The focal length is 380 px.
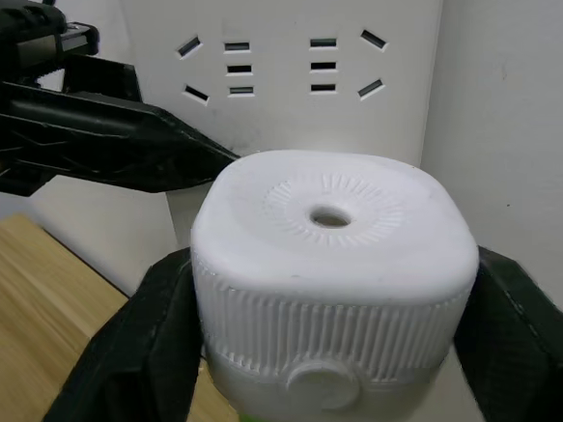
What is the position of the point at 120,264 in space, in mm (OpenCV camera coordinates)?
(-183, 61, 432)

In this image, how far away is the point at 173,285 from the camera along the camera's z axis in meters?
0.075

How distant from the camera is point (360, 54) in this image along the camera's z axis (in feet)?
0.356

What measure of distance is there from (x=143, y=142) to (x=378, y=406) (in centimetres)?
8.7

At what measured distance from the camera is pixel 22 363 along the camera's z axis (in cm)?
34.8

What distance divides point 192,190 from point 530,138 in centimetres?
11.9

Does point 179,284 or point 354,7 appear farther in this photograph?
point 354,7

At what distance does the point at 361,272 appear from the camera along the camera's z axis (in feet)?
0.206

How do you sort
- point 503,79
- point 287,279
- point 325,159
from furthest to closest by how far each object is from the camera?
point 503,79
point 325,159
point 287,279

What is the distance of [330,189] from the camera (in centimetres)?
9.1

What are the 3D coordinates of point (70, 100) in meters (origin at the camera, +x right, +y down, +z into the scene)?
(-0.059, -0.031, 0.107)

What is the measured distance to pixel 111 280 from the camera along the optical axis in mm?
474

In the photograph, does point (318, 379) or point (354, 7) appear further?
point (354, 7)

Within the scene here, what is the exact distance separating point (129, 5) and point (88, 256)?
17.97 inches

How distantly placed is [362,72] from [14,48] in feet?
0.331

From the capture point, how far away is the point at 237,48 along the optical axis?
10.8cm

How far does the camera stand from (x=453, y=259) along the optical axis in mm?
67

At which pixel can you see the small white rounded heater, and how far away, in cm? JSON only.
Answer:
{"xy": [331, 270], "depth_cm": 6.3}
